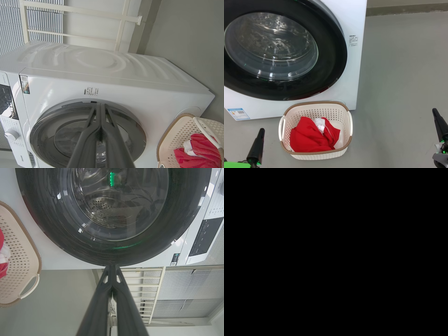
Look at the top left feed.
> Give an estimate of the distance between the door at pixel <66, 139> and pixel <76, 81>. (in centimeters) Reply in plain English.
Best guess: 27.8 centimetres.
> i need the depth for the door at pixel <66, 139>
(in centimeters) Reply in plain English.
50.4 centimetres, roughly.
> checking depth order, pixel <46, 18> or the clothes at pixel <198, 160> nearer the camera? Reply in plain English.
the clothes at pixel <198, 160>
> In the actual world, the clothes at pixel <198, 160> are how far from pixel <46, 18> in centimeters? Reply in plain English.
approx 144.8 centimetres
> Tell me the distance between the camera and pixel <135, 55>. (in centimeters) Reply in plain English.
Estimated at 80.6 centimetres.
